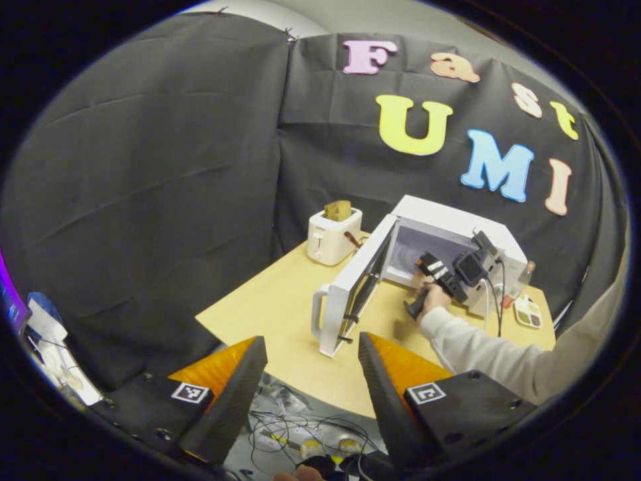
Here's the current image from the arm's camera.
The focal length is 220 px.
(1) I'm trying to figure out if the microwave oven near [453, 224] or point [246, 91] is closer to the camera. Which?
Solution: The microwave oven near [453, 224].
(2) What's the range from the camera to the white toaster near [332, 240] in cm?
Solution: 70 centimetres.
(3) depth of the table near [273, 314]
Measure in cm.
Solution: 53 centimetres.
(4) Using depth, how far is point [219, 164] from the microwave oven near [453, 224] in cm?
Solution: 90 centimetres.
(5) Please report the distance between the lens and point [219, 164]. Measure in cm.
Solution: 76 centimetres.
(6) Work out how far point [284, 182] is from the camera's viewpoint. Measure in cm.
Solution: 111 centimetres.
